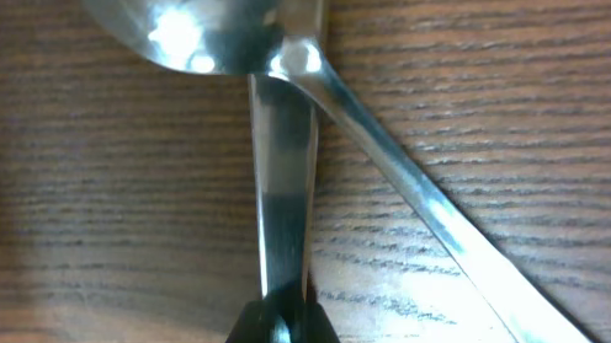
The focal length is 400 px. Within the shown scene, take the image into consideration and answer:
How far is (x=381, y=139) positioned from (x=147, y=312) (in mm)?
69

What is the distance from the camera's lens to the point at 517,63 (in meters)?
0.081

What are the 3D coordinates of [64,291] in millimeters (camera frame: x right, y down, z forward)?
(-59, 30, 93)

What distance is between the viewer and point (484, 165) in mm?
87

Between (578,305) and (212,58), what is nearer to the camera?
(212,58)

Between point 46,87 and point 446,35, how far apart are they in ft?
0.268

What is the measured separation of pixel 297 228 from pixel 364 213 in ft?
0.049

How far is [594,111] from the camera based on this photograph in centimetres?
8.4

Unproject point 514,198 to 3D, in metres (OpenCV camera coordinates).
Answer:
(0.045, 0.006, 0.089)

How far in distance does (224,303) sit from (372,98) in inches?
2.30

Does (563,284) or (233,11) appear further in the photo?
(563,284)

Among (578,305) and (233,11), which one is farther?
(578,305)

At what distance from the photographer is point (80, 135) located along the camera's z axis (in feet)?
0.271

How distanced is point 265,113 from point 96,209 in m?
0.044

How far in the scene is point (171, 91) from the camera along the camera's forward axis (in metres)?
0.081

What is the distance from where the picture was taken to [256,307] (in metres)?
0.087

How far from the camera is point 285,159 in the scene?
0.084 m

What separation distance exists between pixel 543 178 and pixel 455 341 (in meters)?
0.044

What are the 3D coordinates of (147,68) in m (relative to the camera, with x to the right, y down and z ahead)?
(-0.032, -0.021, 0.079)

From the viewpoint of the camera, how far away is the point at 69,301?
9.4 centimetres

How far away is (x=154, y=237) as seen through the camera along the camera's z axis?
90 millimetres
